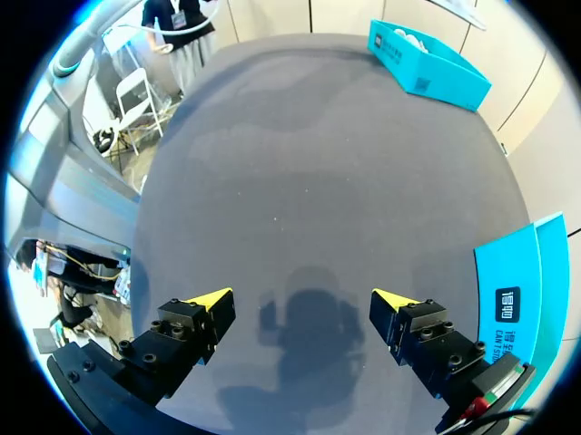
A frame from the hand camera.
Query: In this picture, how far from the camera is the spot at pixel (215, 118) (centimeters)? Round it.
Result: 36
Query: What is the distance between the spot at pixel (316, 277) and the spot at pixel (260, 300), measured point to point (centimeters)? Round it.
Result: 8
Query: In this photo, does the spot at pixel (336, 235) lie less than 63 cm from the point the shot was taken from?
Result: Yep
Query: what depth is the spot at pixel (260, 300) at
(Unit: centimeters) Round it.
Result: 24
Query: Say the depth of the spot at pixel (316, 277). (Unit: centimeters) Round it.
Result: 24
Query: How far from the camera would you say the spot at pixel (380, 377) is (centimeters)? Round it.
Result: 19
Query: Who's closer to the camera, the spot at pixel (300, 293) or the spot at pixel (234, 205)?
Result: spot at pixel (300, 293)
